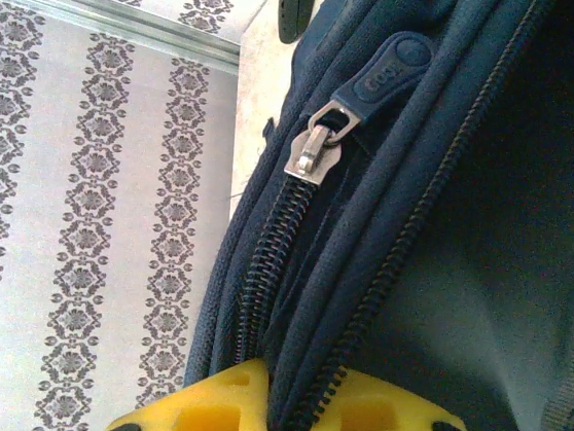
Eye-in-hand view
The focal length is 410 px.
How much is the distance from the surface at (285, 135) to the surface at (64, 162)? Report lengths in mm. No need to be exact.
about 609 mm
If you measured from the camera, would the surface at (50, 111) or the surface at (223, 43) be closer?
the surface at (50, 111)
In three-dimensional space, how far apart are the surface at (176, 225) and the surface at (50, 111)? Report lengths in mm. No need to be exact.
about 255 mm
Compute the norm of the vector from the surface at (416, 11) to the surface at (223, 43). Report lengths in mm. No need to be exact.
about 706 mm
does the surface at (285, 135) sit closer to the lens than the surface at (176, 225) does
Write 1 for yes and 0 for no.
1
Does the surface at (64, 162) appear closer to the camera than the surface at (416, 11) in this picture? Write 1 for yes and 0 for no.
0
